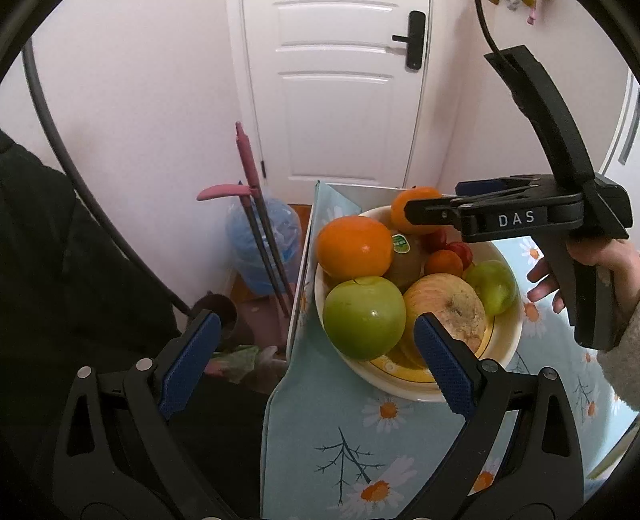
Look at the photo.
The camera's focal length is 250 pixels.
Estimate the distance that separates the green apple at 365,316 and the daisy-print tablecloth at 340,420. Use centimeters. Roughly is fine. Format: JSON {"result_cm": 10}
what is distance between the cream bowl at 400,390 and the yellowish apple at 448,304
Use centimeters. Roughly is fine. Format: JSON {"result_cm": 6}
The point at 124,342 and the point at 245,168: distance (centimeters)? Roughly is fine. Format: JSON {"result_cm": 32}
